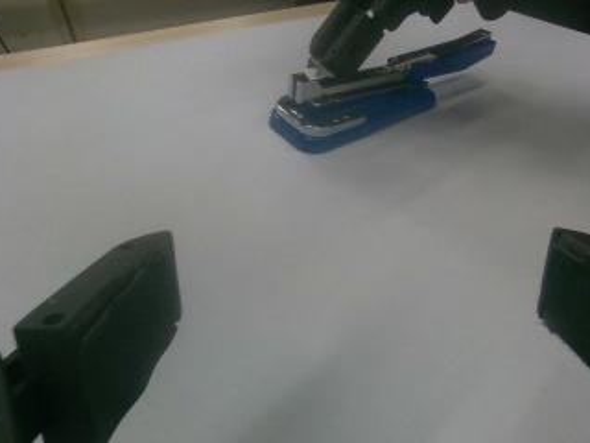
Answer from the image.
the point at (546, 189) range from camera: 24.6 centimeters.
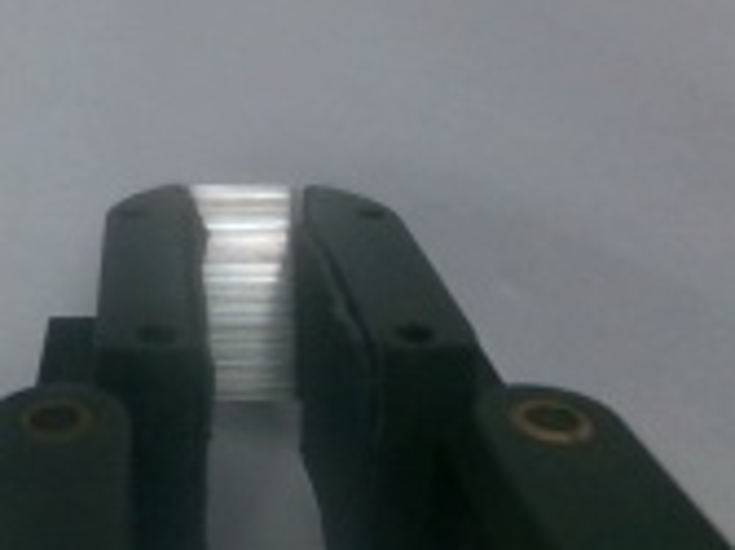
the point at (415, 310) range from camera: 7.7 centimeters.
